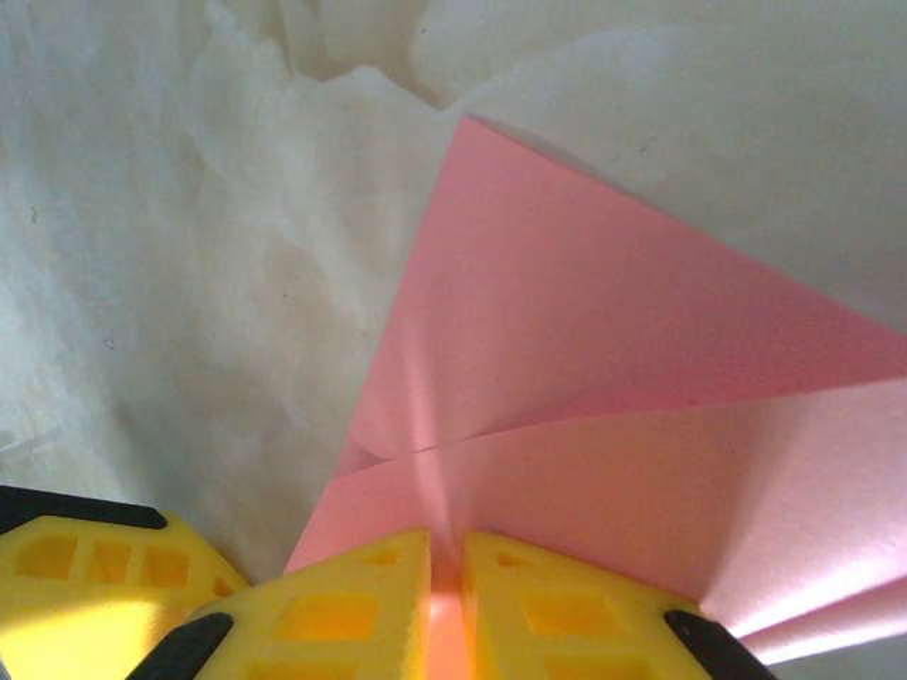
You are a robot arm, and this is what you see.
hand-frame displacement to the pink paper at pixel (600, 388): right 1.9 centimetres; up 3.5 centimetres; back 0.4 centimetres
